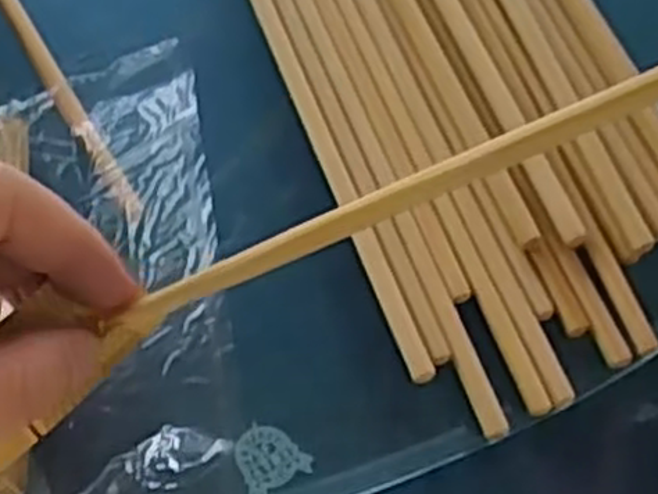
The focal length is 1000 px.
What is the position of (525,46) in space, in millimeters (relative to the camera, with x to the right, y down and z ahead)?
(67, -69, 357)

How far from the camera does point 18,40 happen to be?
0.345 metres

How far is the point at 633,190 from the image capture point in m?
0.340

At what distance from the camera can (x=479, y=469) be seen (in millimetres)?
337

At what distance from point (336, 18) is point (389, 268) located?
0.098 m

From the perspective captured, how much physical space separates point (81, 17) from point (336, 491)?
0.648 ft

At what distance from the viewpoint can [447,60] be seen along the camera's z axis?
1.162 ft

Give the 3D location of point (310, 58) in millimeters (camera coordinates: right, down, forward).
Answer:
(-7, -65, 351)

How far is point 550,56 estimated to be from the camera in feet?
1.164

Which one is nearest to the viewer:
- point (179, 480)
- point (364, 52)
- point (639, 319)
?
point (179, 480)

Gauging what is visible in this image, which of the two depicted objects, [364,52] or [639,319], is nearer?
[639,319]

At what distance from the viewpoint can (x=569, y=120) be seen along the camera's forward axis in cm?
23.4

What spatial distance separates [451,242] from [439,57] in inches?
2.77

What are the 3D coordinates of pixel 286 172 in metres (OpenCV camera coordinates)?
(-0.016, -0.027, 0.373)

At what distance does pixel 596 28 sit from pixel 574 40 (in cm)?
1.0

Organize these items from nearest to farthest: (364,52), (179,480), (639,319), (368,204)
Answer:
(368,204) → (179,480) → (639,319) → (364,52)

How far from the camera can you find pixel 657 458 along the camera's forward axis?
1.138 ft

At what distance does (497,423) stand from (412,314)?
4.2cm

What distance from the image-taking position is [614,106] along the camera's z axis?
23.4 cm

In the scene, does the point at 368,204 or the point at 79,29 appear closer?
the point at 368,204

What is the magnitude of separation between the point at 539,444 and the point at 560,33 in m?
0.142

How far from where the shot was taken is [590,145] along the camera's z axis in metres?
0.346

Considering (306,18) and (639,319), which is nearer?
(639,319)
